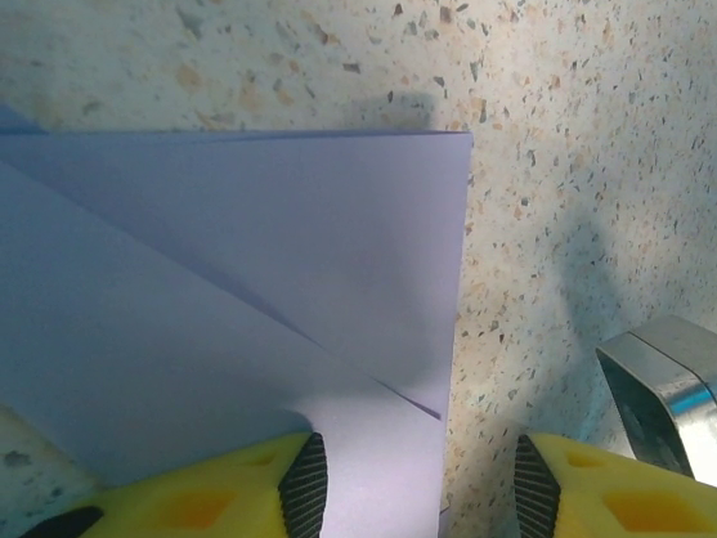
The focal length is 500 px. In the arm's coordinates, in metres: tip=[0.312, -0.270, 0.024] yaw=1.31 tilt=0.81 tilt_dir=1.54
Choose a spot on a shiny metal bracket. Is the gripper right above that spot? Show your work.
Shiny metal bracket: at (684, 403)
Spot straight below the gripper: (371, 426)
Error right in the picture: about 0.044 m
Error up in the picture: about 0.006 m
Picture right, in the arm's axes = (cos(yaw), sin(yaw)) = (cos(1.31), sin(1.31)) = (0.258, 0.966)
Picture up, in the arm's axes = (-sin(yaw), cos(yaw)) = (-0.966, 0.258)
Move = error right * picture right + error up * picture up = 0.044 * (0.258, 0.966) + 0.006 * (-0.966, 0.258) = (0.006, 0.044) m
New position = tip + move = (0.312, -0.270) + (0.006, 0.044) = (0.318, -0.226) m
Length of the move = sqrt(0.006^2 + 0.044^2) = 0.044 m
Lined up (within 0.02 m)? 0.044 >= 0.02, so no
